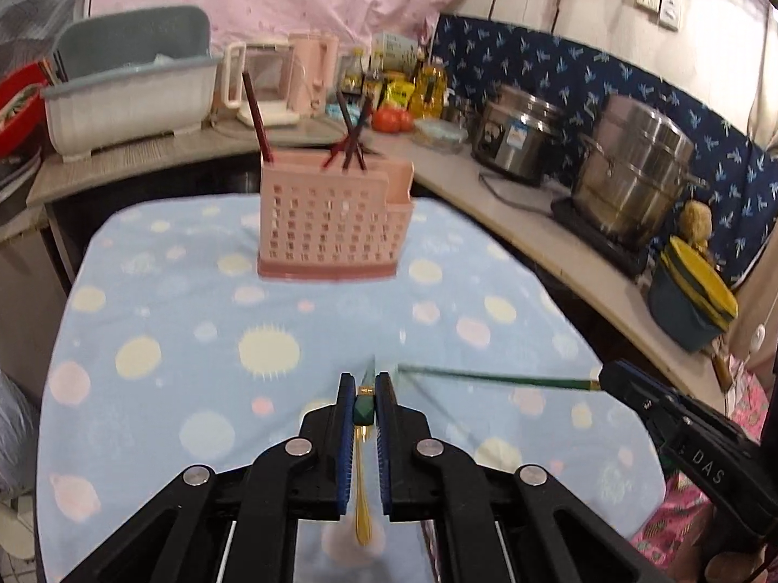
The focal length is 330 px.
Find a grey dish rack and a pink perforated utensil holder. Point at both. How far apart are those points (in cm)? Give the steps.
Grey dish rack: at (130, 95), depth ≈ 44.5 cm
Pink perforated utensil holder: at (334, 222), depth ≈ 37.7 cm
Offset in the image plane ≈ 52.5 cm
Depth offset = 44.5 - 37.7 = 6.8 cm
Total distance = √(offset in the image plane² + depth offset²) = √(52.5² + 6.8²) = 52.9 cm
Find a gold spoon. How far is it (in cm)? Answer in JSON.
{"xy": [362, 492], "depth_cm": 23.5}
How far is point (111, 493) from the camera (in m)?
0.17
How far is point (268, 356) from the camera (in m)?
0.32
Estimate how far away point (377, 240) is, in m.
0.41
